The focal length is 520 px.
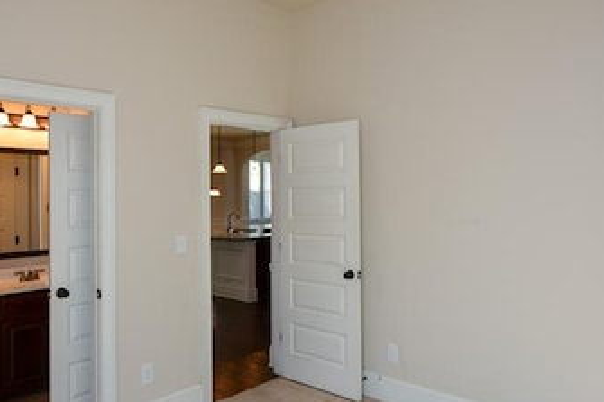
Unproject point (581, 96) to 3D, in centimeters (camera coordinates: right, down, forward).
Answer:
(163, -62, 308)

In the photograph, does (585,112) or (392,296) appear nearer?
(585,112)

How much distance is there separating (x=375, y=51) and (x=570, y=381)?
2.59 metres

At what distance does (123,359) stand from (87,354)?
266 millimetres

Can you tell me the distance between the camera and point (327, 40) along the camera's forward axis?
4.32m

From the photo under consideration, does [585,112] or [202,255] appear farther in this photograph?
[202,255]

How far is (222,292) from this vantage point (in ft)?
26.3

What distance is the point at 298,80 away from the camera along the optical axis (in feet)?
14.9

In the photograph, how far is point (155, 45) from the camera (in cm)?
353

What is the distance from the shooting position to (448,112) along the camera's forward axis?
364 cm

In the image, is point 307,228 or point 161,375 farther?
point 307,228

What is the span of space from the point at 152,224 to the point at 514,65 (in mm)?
2589

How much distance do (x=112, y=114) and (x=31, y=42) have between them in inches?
24.3

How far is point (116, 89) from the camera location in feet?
10.8

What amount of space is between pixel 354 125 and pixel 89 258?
2107 mm

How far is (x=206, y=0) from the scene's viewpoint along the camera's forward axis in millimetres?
3852

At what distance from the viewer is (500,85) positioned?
339cm

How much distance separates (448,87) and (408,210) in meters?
0.92

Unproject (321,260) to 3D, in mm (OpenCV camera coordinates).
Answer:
(150, 466, 4157)

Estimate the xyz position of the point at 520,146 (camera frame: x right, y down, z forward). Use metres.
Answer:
(1.37, -0.35, 3.31)

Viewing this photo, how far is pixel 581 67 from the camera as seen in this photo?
3070mm
